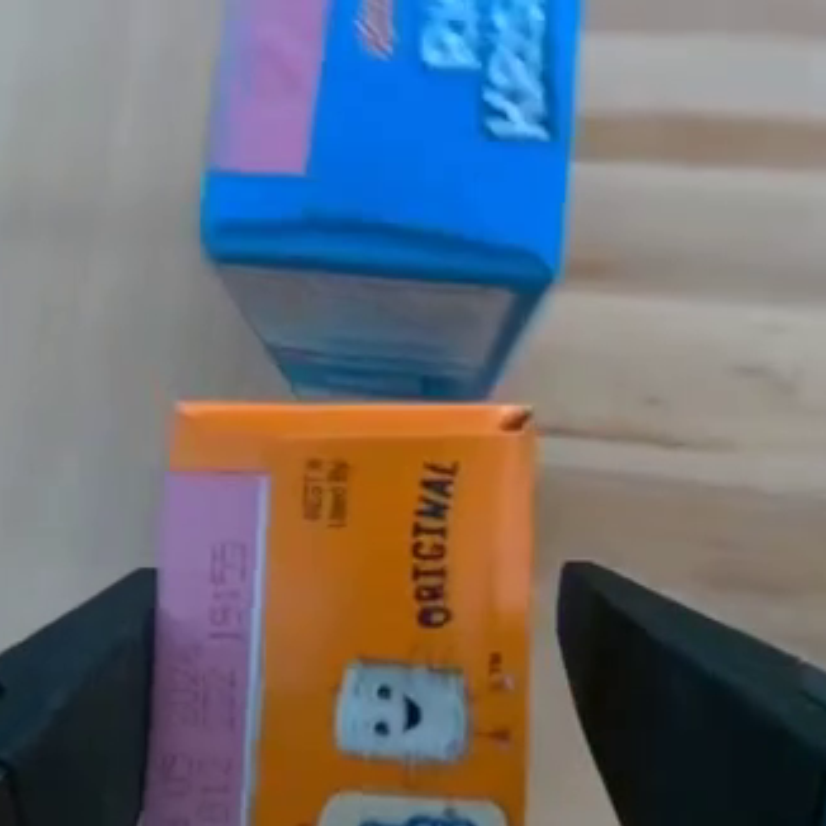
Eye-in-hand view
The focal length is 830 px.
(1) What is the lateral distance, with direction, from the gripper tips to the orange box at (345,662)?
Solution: left: 0.5 centimetres
